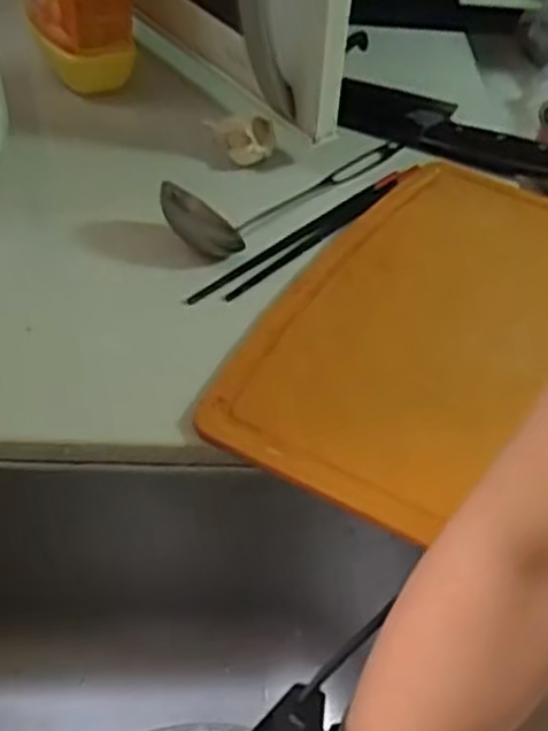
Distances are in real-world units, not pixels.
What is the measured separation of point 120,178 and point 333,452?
362mm

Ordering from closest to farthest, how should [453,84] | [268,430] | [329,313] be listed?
1. [268,430]
2. [329,313]
3. [453,84]

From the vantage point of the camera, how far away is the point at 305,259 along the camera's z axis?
2.065 ft

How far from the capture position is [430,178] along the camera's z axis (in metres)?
0.71

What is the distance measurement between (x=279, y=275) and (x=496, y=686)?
358 mm

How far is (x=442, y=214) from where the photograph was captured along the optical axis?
0.67 m

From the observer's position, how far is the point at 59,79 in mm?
769

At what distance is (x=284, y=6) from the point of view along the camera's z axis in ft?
2.09

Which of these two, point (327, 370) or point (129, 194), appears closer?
point (327, 370)

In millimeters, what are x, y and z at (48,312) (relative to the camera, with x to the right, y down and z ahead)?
(-150, -34, 564)

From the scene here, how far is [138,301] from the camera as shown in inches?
22.84

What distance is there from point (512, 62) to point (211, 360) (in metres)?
0.65

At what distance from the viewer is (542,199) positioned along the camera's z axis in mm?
707

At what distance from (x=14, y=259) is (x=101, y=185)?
0.602 feet

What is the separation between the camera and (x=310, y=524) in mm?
543

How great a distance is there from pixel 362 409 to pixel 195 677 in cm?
26.2

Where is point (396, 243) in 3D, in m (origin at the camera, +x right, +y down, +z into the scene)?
(0.095, -0.092, 0.640)

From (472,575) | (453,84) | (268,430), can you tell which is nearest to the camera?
(472,575)

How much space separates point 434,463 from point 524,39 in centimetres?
73.6

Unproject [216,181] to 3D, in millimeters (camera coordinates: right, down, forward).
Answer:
(-47, -152, 710)

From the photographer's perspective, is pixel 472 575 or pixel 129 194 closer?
pixel 472 575

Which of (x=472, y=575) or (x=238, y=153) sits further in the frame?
(x=238, y=153)

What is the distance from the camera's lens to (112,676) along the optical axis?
600 mm
